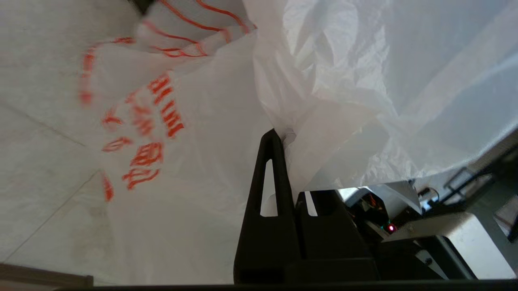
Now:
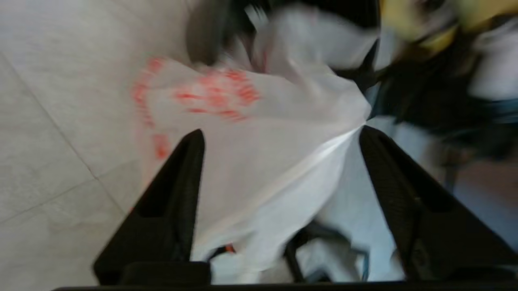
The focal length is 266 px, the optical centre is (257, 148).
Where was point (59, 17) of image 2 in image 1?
out of view
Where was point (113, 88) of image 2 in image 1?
[74, 59]
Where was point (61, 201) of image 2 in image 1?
[86, 186]
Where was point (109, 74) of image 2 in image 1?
[62, 45]
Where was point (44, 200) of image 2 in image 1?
[71, 190]
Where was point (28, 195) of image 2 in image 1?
[55, 190]
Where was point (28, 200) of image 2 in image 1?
[57, 193]
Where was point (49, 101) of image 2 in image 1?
[16, 97]
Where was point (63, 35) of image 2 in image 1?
out of view
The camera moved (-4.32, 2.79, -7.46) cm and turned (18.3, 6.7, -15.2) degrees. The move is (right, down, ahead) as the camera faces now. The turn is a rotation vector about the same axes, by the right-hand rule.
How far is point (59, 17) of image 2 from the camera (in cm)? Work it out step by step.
Same point in image 1: out of view, so can't triangulate
Depth by eye ≈ 44.8 cm
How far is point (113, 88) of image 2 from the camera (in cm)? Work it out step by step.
Same point in image 1: (74, 59)
Lens distortion: small
Without the rotation = (74, 59) rotated by (-18.3, -6.7, 15.2) degrees = (62, 95)
Disparity in x = 62 − 113 = -51 px
Pixels from centre = 62 − 257 = -195 px
Depth = (focal length × move right − pixels from centre × move ahead) ÷ disparity = (266 × (-4.32) − (-195) × (-7.46)) ÷ (-51) = (-1149.12 − 1454.7) ÷ (-51) = -2603.82 ÷ (-51) = 51.1 cm
